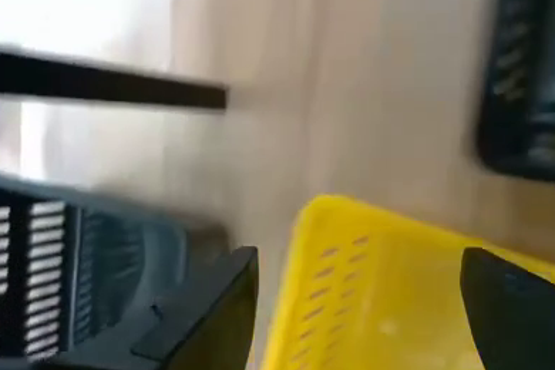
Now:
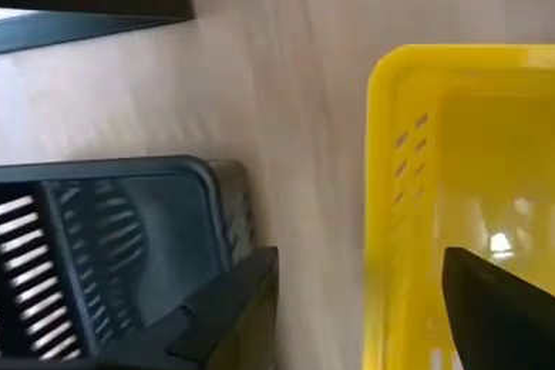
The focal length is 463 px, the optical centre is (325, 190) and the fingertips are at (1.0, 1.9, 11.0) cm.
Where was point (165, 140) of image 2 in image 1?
[176, 192]
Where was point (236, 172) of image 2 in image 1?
[217, 235]
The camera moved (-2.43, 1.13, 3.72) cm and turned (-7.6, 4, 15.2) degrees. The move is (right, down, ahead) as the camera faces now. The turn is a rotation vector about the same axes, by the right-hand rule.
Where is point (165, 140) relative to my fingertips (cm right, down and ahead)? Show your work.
Match in image 1: (176, 192)
Lens distortion: small
Corrected for the turn = (176, 192) rotated by (7.6, -4, -15.2) degrees = (137, 175)
Disparity in y = 175 - 140 = 35 px
Pixels from centre = 175 - 190 = -15 px
Depth = (focal length * move down - pixels from centre * move ahead) / disparity = (463 * 1.13 - (-15) * 3.72) / 35 = (523.19 - (-55.8)) / 35 = 578.99 / 35 = 16.5 cm
Right of the camera = (x - centre x) * depth / focal length = (165 - 325) * 16.5 / 463 = -5.7 cm
Down from the camera = (y - centre y) * depth / focal length = (140 - 190) * 16.5 / 463 = -1.8 cm
Offset = (right, down, depth) - fingertips = (-5.7, -1.8, 16.5) - (1.0, 1.9, 11.0) = (-6.7, -3.7, 5.5) cm
If I closed now, would that point be between the fingertips? no
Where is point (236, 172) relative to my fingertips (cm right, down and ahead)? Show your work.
Match in image 1: (217, 235)
Lens distortion: small
Corrected for the turn = (217, 235) rotated by (7.6, -4, -15.2) degrees = (191, 206)
Disparity in x = 191 - 236 = -45 px
Pixels from centre = 191 - 325 = -134 px
Depth = (focal length * move right - pixels from centre * move ahead) / disparity = (463 * (-2.43) - (-134) * 3.72) / (-45) = (-1125.09 - (-498.48)) / (-45) = -626.61 / (-45) = 13.9 cm
Right of the camera = (x - centre x) * depth / focal length = (236 - 325) * 13.9 / 463 = -2.7 cm
Down from the camera = (y - centre y) * depth / focal length = (172 - 190) * 13.9 / 463 = -0.5 cm
Offset = (right, down, depth) - fingertips = (-2.7, -0.5, 13.9) - (1.0, 1.9, 11.0) = (-3.7, -2.4, 2.9) cm
If I closed now, would that point be between the fingertips? no
